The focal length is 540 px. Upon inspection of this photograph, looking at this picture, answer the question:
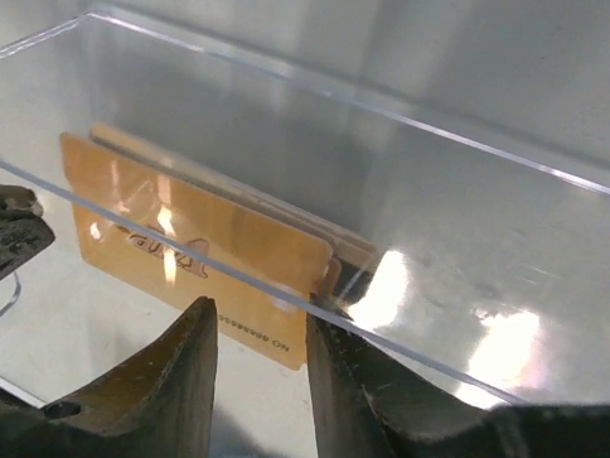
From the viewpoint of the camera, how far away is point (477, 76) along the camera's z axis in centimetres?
11.5

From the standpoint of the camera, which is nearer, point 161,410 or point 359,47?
point 161,410

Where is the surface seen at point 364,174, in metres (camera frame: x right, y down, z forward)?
(0.015, -0.014, 0.140)

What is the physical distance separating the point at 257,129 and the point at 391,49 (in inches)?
1.65

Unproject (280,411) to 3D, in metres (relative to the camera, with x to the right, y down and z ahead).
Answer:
(-0.011, 0.076, 0.224)

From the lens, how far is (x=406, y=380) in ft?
0.293

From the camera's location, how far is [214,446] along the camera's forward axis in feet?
0.879

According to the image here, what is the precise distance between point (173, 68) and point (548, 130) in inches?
3.64

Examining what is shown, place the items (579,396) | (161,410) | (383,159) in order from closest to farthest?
1. (161,410)
2. (383,159)
3. (579,396)

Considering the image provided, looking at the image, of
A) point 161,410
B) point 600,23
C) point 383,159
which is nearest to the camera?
point 161,410

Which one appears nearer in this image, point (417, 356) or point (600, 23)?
point (600, 23)

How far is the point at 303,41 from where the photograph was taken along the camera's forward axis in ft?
0.411

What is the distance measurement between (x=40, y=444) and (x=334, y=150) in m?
0.111

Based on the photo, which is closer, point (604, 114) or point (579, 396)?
point (604, 114)

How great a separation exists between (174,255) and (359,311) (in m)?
0.059

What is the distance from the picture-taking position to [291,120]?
13.9 centimetres

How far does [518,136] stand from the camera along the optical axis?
0.391ft

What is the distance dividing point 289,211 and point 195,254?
27mm

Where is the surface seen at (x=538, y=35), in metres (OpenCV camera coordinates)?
(0.044, -0.036, 0.107)

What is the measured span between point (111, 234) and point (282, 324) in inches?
2.35

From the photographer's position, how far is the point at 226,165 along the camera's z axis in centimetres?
15.6

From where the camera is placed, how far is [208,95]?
0.144 m

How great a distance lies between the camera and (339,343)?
0.347 feet
